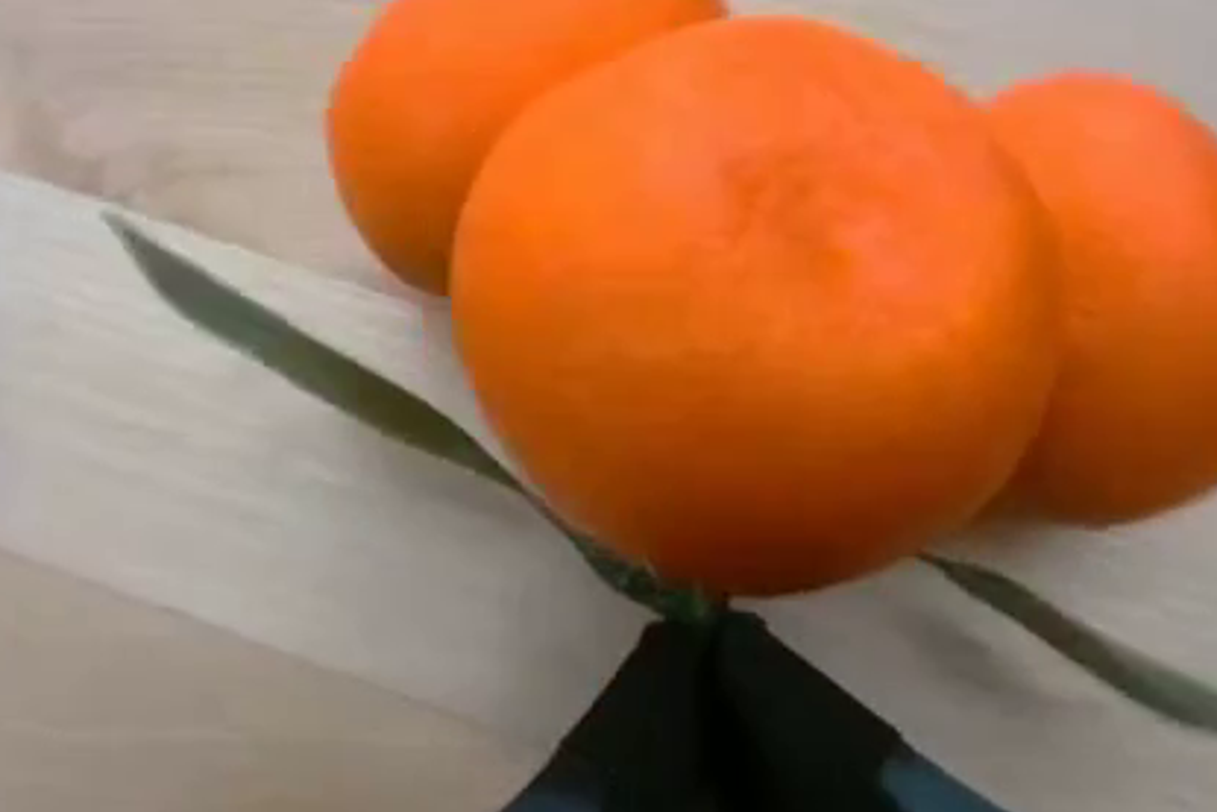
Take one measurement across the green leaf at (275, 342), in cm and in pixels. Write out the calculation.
Physical size ≈ 6.0 cm
Endpoints: (129, 254), (516, 487)
Apparent size = √((516 - 129)² + (487 - 254)²) = 452 px
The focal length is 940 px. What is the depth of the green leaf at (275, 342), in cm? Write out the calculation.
Depth = focal length × physical size / apparent size = 940 × 6.0 / 452 = 12.5 cm
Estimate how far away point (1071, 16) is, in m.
0.129
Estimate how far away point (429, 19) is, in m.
0.092
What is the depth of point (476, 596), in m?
0.115
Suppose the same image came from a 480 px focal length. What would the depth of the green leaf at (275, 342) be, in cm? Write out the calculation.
Depth = focal length × physical size / apparent size = 480 × 6.0 / 452 = 6.4 cm
